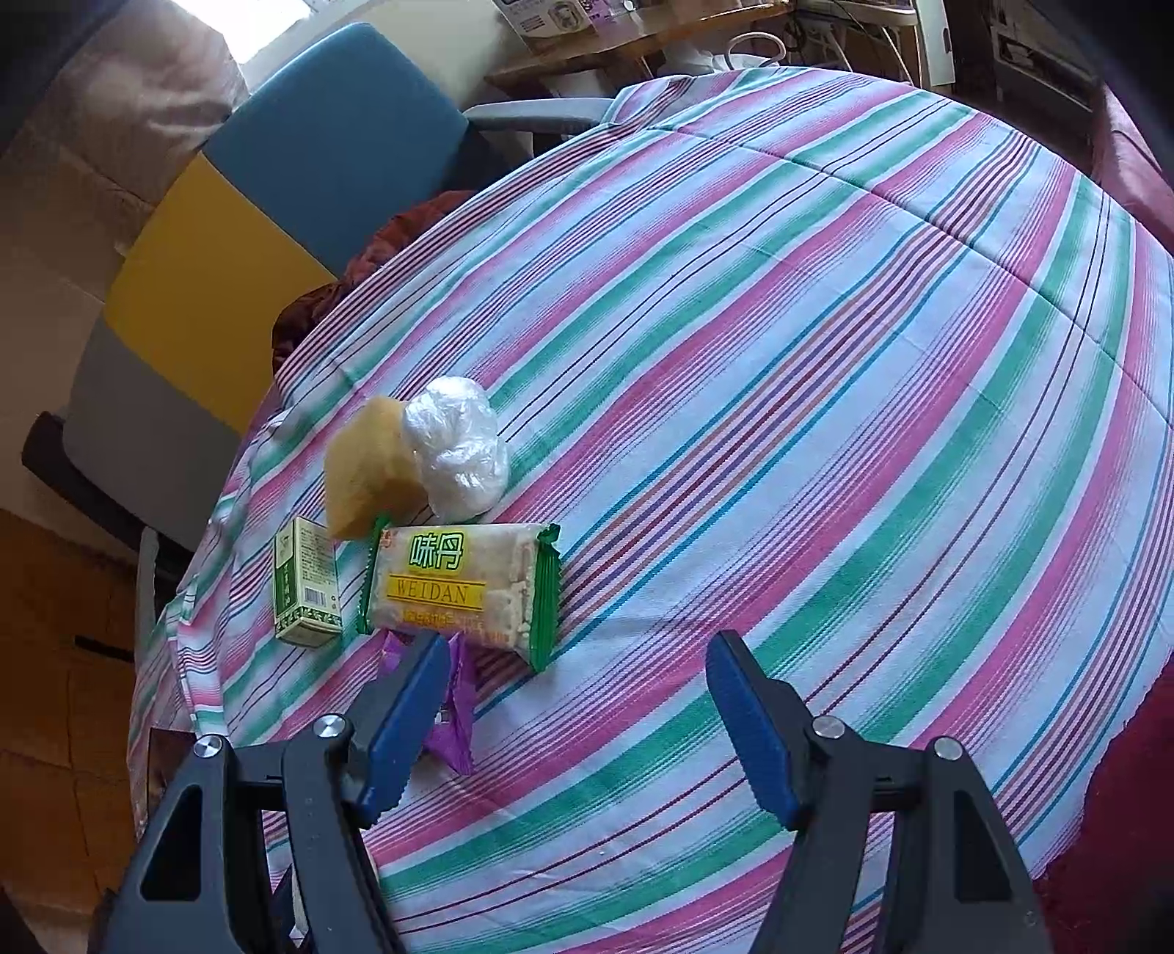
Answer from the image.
Input: Which side edge, right or left, would the yellow sponge leave the frame through if it took the longest horizontal path out?
Output: Right
Input: Suppose two grippers wait at opposite side edges of the image. Which one, left or right, has the shorter reach to the green box at <307, 617>?
Output: Left
Input: Swinging the camera to the right, is the yellow sponge lost from view later or earlier than the middle of the current shot?
Output: Earlier
